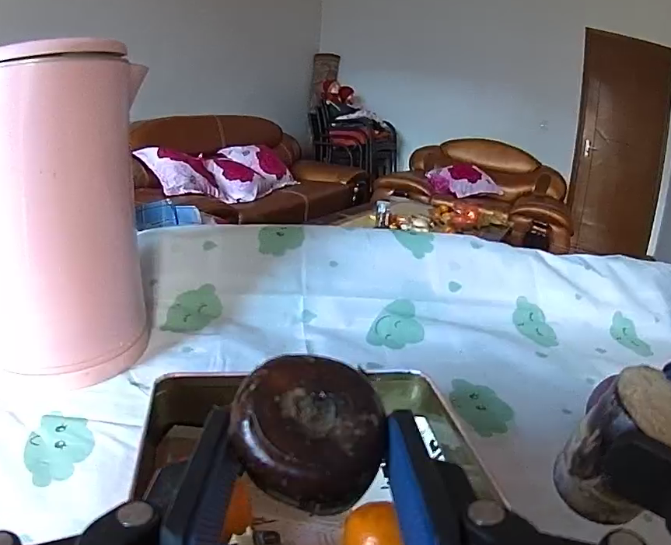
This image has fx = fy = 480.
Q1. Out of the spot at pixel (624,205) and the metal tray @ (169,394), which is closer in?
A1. The metal tray @ (169,394).

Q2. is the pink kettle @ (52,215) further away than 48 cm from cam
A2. No.

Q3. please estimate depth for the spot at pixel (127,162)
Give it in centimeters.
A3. 30.7 cm.

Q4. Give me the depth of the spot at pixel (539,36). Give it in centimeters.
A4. 366.9 cm.

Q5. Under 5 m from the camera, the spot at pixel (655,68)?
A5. Yes.

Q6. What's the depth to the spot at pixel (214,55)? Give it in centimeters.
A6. 324.3 cm.

